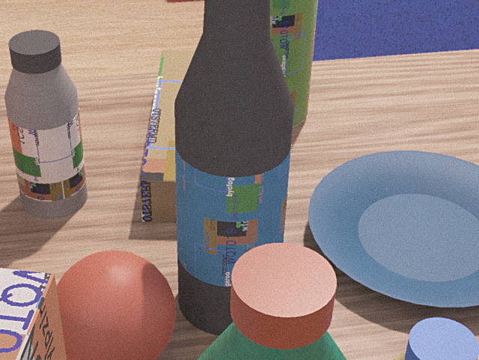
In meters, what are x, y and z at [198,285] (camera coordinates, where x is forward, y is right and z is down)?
(0.481, -0.022, 0.058)

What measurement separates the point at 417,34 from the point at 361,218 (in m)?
1.648

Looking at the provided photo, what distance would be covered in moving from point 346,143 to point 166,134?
5.61 inches

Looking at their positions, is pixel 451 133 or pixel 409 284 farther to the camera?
pixel 451 133

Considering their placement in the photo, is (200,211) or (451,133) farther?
(451,133)

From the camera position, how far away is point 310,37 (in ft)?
2.036

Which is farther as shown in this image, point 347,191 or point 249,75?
point 347,191

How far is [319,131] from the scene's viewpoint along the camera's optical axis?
0.663 meters

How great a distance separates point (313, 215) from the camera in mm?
560

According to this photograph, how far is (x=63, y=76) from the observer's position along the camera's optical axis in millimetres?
529

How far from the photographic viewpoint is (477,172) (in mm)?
602

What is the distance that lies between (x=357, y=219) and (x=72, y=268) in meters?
0.206

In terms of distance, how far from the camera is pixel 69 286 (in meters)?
0.444

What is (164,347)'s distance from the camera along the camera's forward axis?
18.08 inches

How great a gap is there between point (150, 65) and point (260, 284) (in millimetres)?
2075

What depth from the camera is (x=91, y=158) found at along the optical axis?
0.628 meters

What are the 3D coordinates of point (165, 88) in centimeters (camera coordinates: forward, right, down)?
(63.8, -5.4, -6.7)
